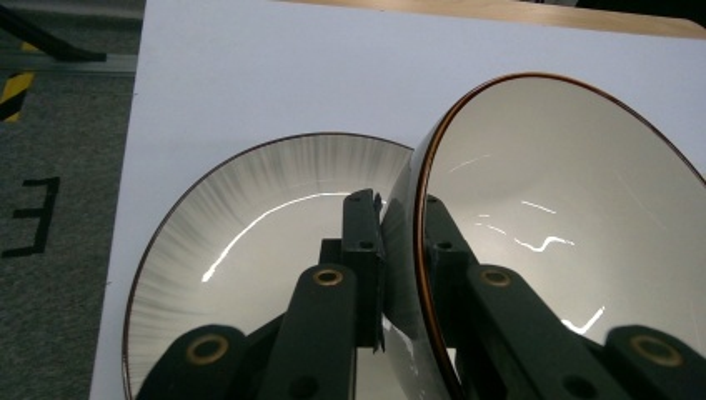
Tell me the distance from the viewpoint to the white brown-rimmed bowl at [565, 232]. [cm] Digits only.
13.6
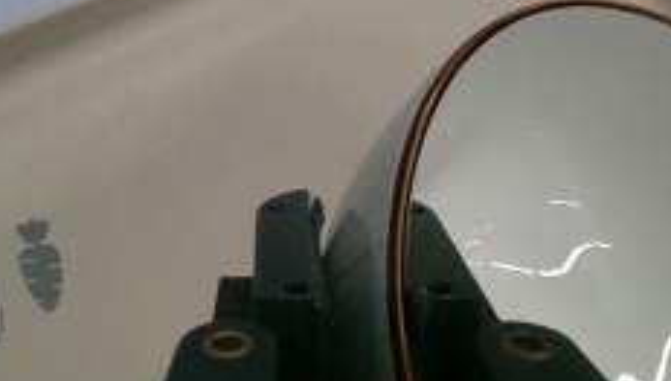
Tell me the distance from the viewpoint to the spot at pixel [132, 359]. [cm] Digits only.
12.5
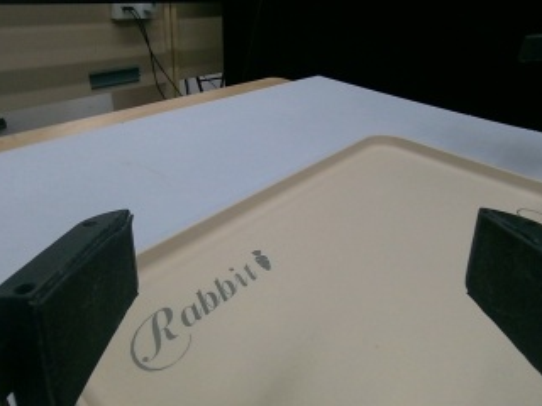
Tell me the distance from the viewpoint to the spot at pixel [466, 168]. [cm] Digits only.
37.2
